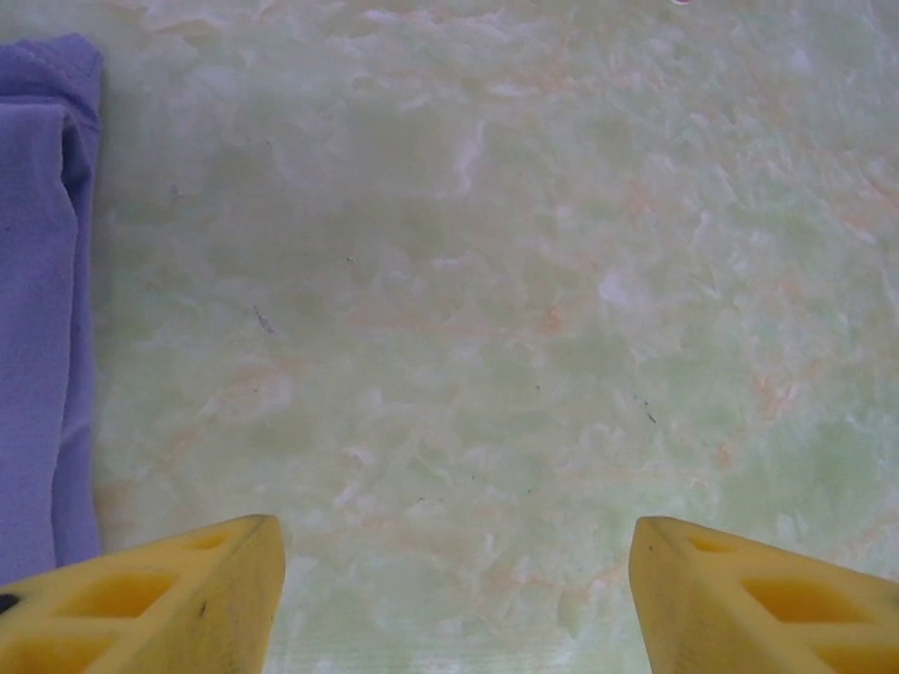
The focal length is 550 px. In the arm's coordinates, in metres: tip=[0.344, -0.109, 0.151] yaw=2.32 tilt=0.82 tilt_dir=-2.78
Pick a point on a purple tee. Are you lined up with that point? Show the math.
Purple tee: pixel (42, 281)
Spot straight below the gripper: (328, 483)
Gap right in the image ≈ -0.098 m
Gap up in the image ≈ 0.061 m
Image right, in the arm's axes = (cos(yaw), sin(yaw)) = (cos(2.32), sin(2.32)) = (-0.681, 0.732)
Image up, in the arm's axes = (-sin(yaw), cos(yaw)) = (-0.732, -0.681)
Move = gap right × image right + gap up × image up = -0.098 × (-0.681, 0.732) + 0.061 × (-0.732, -0.681) = (0.022, -0.113) m
Goal = tip + move = (0.344, -0.109) + (0.022, -0.113) = (0.366, -0.222) m
Length of the move = √(0.022² + (-0.113)²) = 0.115 m
Lined up (within 0.02 m)? 0.115 ≥ 0.02, so no
